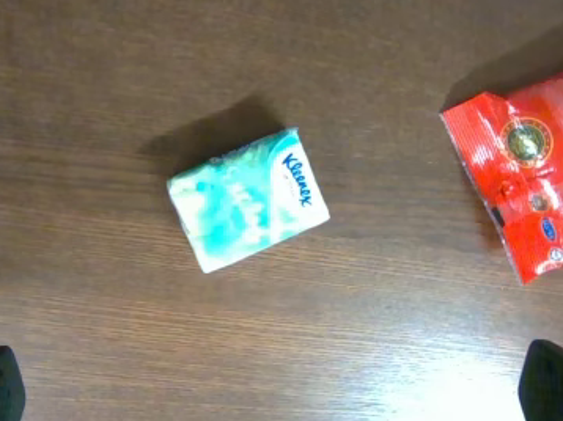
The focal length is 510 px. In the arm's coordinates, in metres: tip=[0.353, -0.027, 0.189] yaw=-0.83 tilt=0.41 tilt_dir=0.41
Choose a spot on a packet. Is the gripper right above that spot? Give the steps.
Packet: pixel (247, 198)
Where the gripper would land: (226, 236)
Error right in the image ≈ 0.010 m
Error up in the image ≈ 0.019 m
Image right, in the arm's axes = (cos(yaw), sin(yaw)) = (cos(-0.83), sin(-0.83)) = (0.675, -0.738)
Image up, in the arm's axes = (-sin(yaw), cos(yaw)) = (0.738, 0.675)
Move = error right × image right + error up × image up = 0.010 × (0.675, -0.738) + 0.019 × (0.738, 0.675) = (0.021, 0.005) m
Goal = tip + move = (0.353, -0.027) + (0.021, 0.005) = (0.374, -0.022) m
Distance to move = √(0.021² + 0.005²) = 0.022 m
Lined up (within 0.02 m)? 0.022 ≥ 0.02, so no
